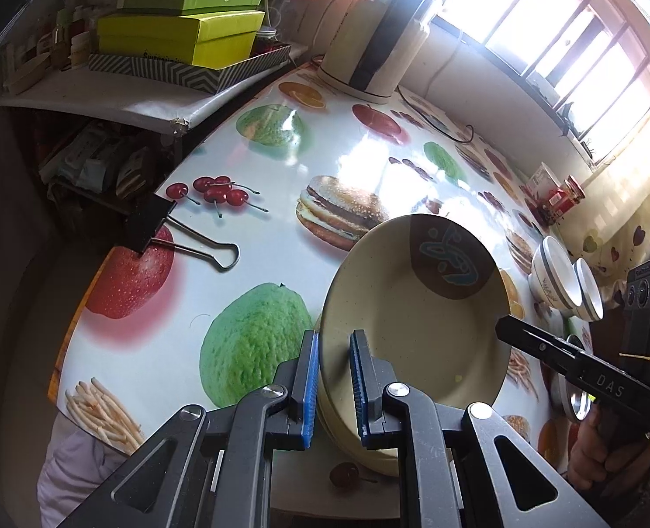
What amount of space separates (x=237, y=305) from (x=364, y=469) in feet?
0.448

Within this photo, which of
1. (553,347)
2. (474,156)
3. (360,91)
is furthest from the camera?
(474,156)

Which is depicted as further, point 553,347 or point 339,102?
point 339,102

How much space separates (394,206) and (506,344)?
17.2cm

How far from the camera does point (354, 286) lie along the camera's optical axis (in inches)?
5.33

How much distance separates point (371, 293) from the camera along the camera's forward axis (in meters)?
0.142

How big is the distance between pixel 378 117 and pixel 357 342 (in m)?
0.378

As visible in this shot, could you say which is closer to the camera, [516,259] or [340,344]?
[340,344]

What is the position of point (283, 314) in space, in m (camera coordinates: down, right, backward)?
(0.033, -0.027, -0.173)

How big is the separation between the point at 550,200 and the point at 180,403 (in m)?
0.736

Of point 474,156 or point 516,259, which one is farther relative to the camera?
point 474,156

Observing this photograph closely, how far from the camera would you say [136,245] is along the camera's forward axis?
6.11 inches

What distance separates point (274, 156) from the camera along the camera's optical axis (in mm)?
243

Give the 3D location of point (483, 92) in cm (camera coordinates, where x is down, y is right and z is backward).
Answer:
(-44.4, 40.3, -49.5)

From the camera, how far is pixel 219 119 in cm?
29.9

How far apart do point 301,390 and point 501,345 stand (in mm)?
152

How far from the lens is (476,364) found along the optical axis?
0.151m

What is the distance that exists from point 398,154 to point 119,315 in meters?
0.350

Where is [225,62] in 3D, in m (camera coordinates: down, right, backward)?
(-0.301, -0.150, -0.296)

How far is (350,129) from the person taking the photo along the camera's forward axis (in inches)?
12.50

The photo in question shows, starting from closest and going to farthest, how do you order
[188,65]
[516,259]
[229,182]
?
[229,182] < [188,65] < [516,259]

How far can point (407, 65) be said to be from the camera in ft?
1.143

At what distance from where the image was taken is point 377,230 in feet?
0.474
